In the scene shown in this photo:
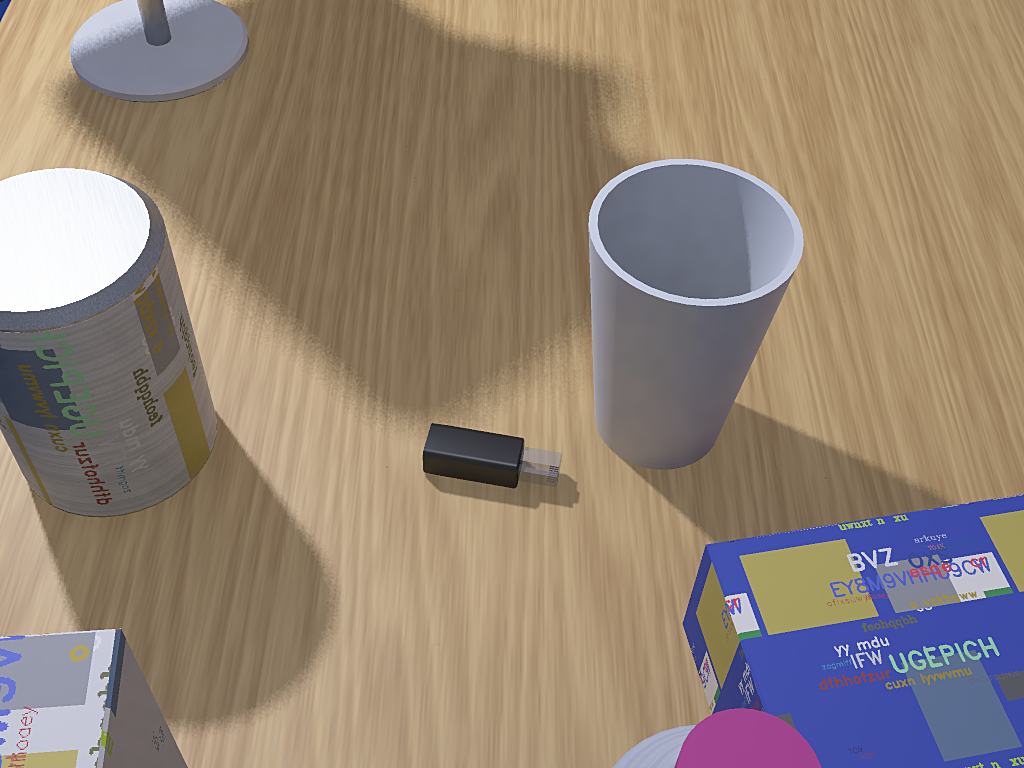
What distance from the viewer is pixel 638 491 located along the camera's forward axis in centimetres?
44.7

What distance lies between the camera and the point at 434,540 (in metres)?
0.431

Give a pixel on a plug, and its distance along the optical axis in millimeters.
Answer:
[487, 457], 438 millimeters

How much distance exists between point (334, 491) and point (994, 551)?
0.233 m

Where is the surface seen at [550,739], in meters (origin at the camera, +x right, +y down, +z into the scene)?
(0.013, 0.117, 0.383)

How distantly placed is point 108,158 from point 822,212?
1.127 feet

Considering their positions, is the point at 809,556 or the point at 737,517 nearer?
the point at 809,556

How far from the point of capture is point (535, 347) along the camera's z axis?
49.3 cm

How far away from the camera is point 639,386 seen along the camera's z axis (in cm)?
41.3

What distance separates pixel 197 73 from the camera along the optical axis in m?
0.595

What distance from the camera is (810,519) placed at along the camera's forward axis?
1.449ft

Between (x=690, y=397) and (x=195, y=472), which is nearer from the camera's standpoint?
(x=690, y=397)

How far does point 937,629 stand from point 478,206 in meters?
0.290

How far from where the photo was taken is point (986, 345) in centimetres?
50.1

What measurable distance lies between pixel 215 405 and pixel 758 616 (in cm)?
23.4

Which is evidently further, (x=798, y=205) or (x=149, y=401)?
(x=798, y=205)

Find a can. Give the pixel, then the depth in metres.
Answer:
(96, 346), 0.364 metres

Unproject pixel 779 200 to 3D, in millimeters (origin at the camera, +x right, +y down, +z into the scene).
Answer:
(92, -63, 401)

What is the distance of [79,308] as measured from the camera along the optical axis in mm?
353
